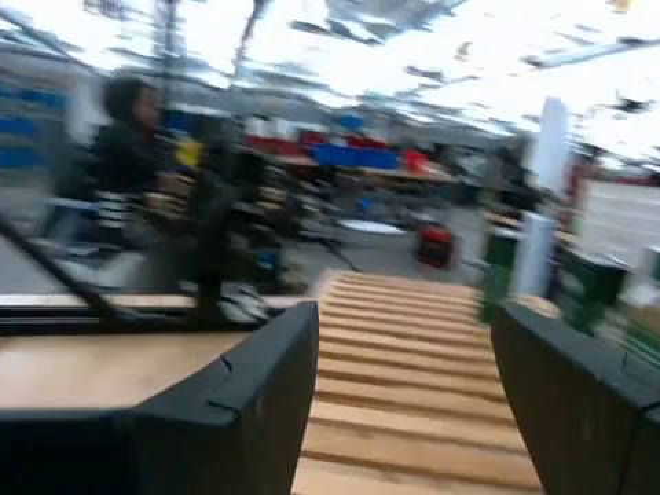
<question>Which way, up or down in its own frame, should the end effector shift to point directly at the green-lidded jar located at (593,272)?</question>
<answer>down</answer>
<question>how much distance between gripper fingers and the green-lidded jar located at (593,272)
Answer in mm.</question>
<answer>241 mm</answer>
